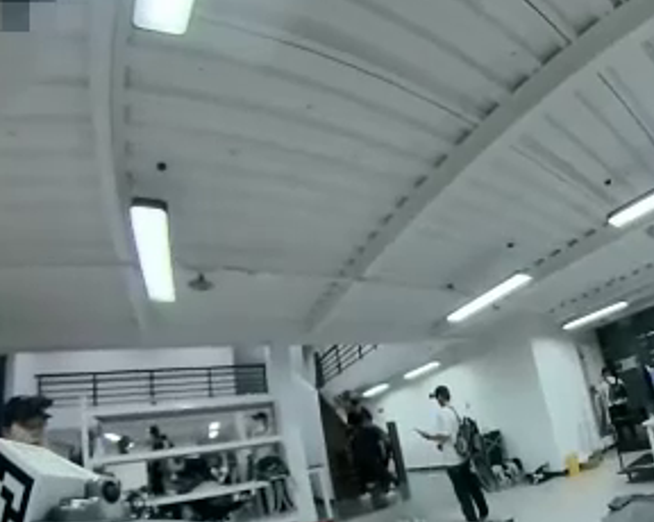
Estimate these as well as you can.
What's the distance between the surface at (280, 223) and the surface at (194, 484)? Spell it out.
Nine feet
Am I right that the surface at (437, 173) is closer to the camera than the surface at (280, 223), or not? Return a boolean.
True
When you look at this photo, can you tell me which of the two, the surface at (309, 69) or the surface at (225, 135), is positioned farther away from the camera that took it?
The surface at (225, 135)
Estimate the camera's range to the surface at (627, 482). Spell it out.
Eight feet
